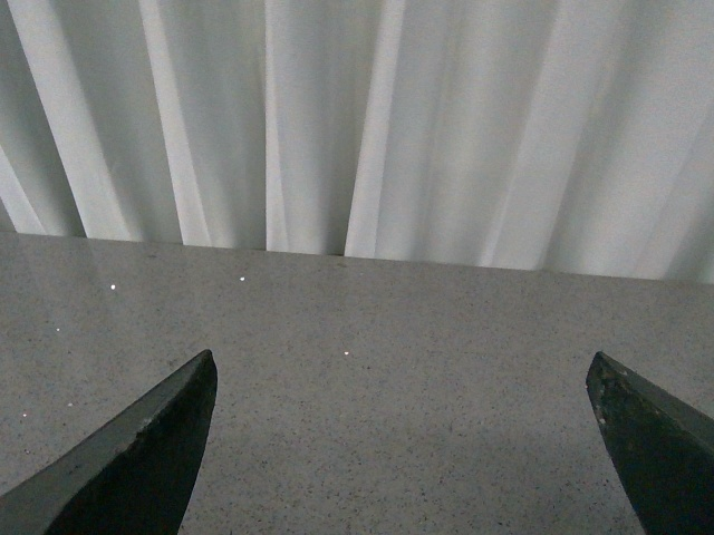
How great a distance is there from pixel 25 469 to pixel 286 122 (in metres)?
0.434

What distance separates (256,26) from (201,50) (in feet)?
0.232

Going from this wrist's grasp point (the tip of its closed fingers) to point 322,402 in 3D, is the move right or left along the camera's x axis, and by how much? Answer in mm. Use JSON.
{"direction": "left", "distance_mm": 41}

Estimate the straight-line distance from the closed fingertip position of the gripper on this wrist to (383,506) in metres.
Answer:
0.293

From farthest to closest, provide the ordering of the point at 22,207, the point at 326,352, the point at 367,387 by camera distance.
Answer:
the point at 22,207
the point at 326,352
the point at 367,387

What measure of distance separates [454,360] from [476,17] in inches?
14.99

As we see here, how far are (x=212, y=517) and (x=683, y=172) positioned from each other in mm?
653

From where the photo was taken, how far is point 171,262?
64.4cm

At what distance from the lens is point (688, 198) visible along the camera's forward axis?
0.584m

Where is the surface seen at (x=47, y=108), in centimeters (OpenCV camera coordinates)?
(-39.6, -21.2, 56.5)

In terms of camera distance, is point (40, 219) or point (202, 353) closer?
point (202, 353)

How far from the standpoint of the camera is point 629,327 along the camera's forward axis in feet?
1.804

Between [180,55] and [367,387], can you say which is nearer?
[367,387]

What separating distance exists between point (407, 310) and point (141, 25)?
1.525ft

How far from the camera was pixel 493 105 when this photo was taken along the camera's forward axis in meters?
0.547

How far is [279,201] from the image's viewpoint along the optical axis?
2.023 feet

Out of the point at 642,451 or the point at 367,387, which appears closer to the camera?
the point at 642,451

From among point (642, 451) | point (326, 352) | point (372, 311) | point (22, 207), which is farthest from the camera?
point (22, 207)

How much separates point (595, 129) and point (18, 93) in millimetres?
748

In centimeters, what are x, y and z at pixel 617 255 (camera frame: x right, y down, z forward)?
(37.8, -2.7, 64.1)

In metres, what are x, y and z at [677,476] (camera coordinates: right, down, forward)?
(0.054, 0.034, 0.075)

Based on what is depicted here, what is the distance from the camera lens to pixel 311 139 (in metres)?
0.569

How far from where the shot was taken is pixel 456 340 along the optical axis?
1.693ft

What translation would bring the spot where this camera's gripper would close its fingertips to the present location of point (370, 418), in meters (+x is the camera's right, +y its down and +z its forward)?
(0.005, 0.114, 0.316)

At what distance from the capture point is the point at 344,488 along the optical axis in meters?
0.357

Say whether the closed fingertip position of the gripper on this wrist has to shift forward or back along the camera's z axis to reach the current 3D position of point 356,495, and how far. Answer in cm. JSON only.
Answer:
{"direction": "forward", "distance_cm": 25.1}

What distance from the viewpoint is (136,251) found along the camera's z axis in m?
0.665
